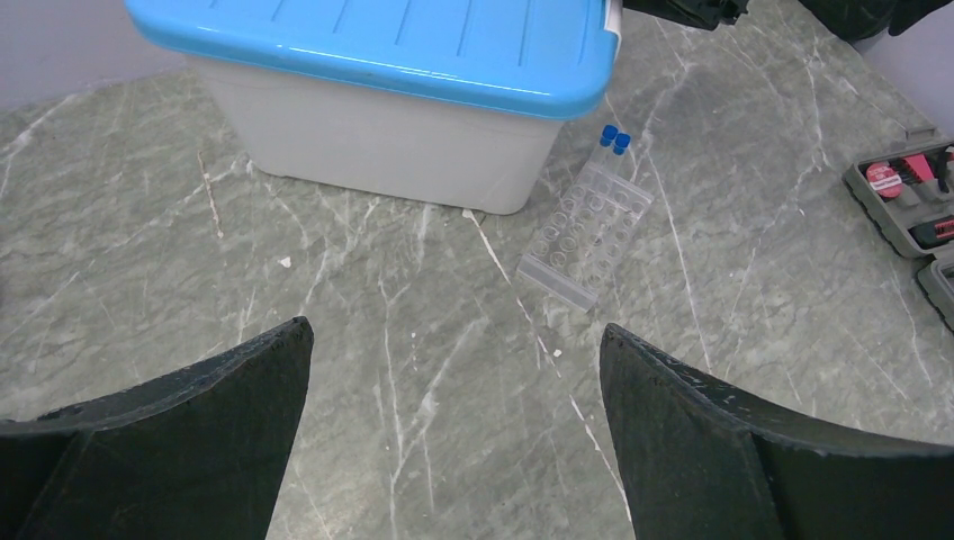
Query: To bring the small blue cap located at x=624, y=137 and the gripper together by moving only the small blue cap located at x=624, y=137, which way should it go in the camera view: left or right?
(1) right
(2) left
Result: (2)
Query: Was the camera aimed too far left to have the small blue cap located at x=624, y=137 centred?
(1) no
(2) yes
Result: (2)
